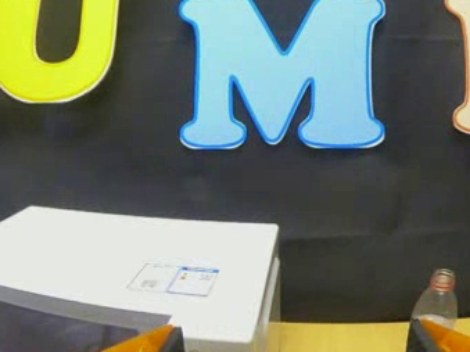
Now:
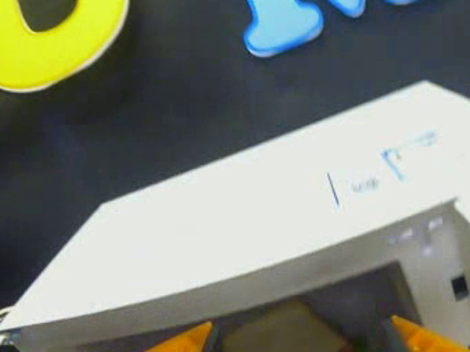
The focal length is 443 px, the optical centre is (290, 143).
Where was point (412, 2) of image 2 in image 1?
[323, 149]
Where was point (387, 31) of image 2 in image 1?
[294, 163]
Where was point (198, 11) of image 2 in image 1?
[159, 94]
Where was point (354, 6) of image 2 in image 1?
[273, 136]
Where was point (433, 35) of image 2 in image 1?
[330, 180]
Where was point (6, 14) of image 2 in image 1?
[24, 33]
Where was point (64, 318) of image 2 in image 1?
out of view
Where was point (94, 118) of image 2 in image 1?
[53, 140]
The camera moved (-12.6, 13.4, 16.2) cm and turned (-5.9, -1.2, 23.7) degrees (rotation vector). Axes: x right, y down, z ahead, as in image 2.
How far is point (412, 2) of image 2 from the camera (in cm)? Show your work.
In image 1: (323, 149)
Lens distortion: too large to triangulate
Depth ~ 59.1 cm
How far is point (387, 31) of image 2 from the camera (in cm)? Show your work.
In image 1: (294, 163)
Lens distortion: too large to triangulate
Depth ~ 59.9 cm
